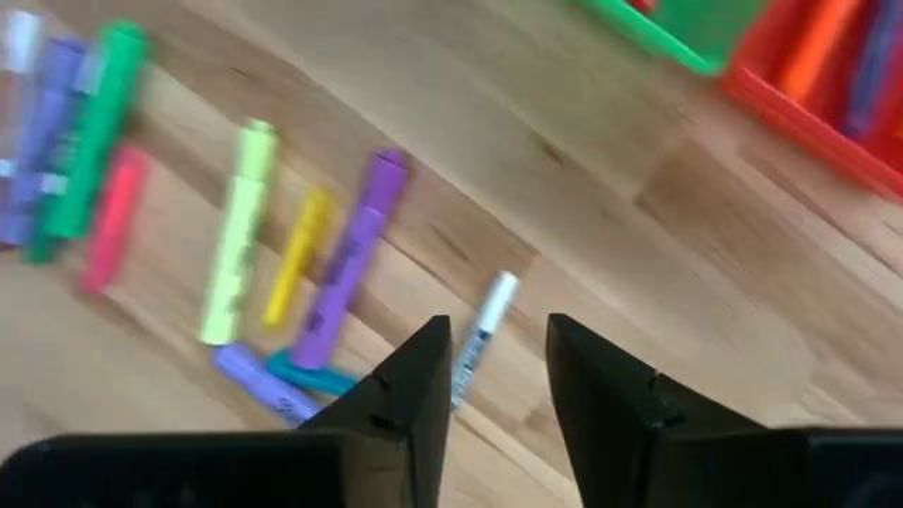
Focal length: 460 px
To aim at the teal marker at (123,41), where should the TCP go, across and up or down, in inches? left by 7.1 / up by 3.0
Estimate how much forward motion is left before the fingertips draw even with the purple marker at (346,267). In inches, please. Just the number. 4.6
how much do we shift the wrist sideways to center the fingers on the purple marker at (346,267)
In inches, please. left by 2.6
Along the gripper's pointing direction, how far is the fingertip plane from the teal marker at (123,41), in inches? Just the number. 6.1
